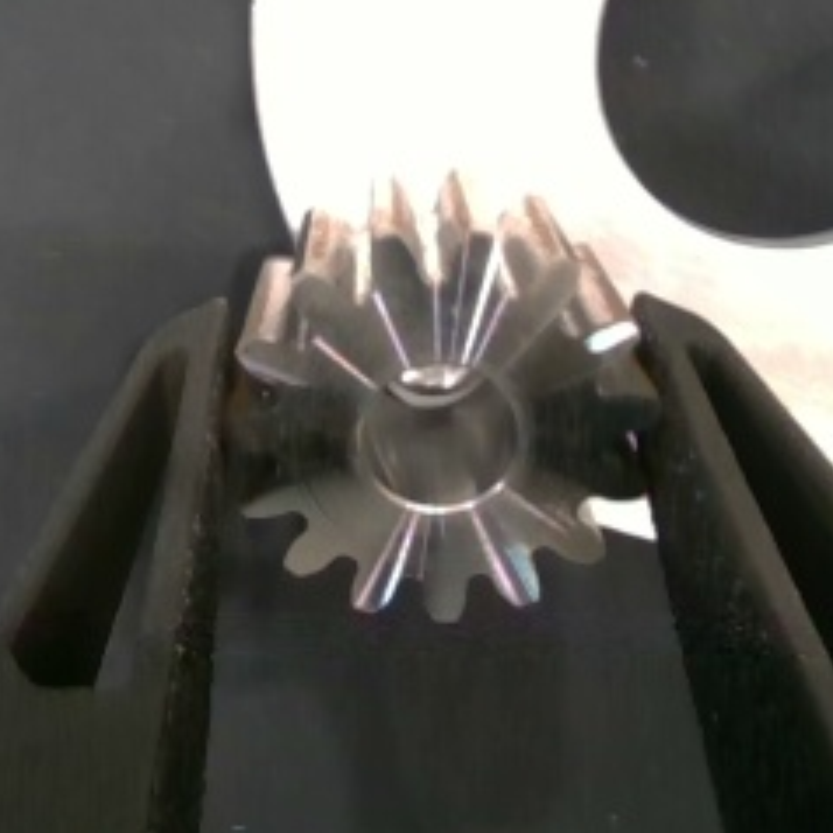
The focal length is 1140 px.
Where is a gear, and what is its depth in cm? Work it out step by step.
Pixel: (439, 334)
Edge pixels: (437, 194), (457, 618)
Span in pixels = sqrt((457 - 437)^2 + (618 - 194)^2) = 424 px
Actual span ≈ 4.3 cm
Distance from the camera = focal length * actual span / span in pixels = 1140 * 4.3 / 424 = 11.6 cm
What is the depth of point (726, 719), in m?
0.09
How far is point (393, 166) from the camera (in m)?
0.15
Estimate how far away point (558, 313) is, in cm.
10.7
